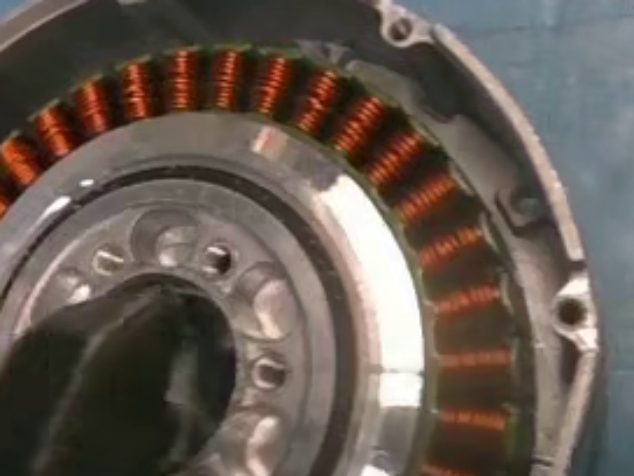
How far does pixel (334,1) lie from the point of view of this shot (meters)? 0.111 metres
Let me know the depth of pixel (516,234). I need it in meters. 0.098 metres
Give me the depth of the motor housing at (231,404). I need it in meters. 0.101 metres
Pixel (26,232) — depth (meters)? 0.114 metres
